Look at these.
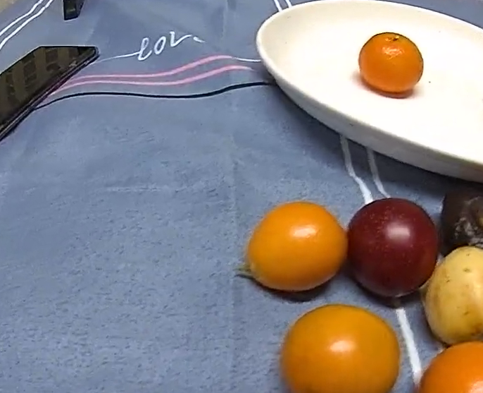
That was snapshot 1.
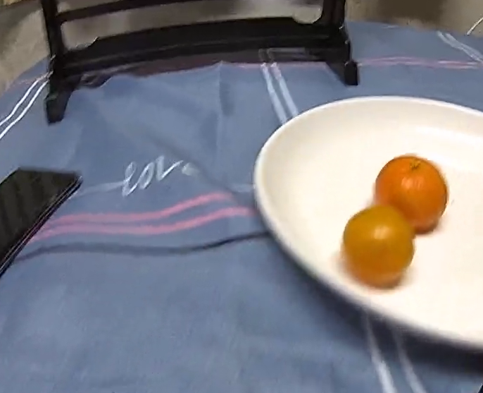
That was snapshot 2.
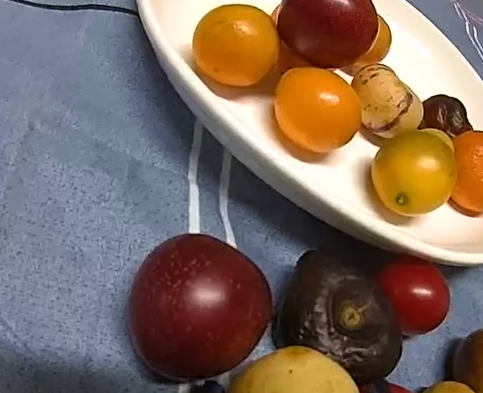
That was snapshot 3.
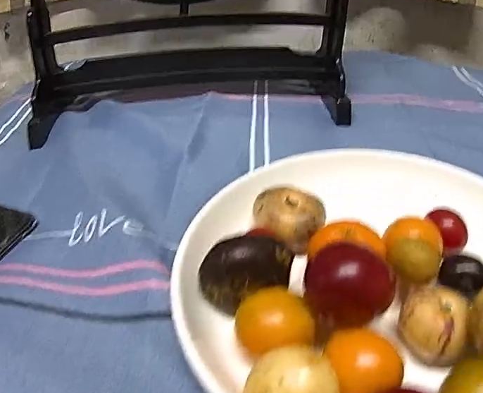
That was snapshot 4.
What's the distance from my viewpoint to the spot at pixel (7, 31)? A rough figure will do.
108 centimetres.
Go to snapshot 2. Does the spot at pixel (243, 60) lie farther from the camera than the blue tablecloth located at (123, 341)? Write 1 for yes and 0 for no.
1
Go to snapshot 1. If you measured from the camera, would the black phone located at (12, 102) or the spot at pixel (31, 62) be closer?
The black phone located at (12, 102).
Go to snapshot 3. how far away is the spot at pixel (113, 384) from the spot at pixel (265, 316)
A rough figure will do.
5 centimetres.
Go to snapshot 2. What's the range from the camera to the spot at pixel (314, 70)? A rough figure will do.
52 centimetres.
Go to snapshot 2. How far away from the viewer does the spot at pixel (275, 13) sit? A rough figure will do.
110 centimetres.
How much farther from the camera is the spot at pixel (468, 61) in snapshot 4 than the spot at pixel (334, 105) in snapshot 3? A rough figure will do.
90 centimetres.
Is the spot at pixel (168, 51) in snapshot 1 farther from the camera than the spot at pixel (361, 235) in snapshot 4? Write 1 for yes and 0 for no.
1
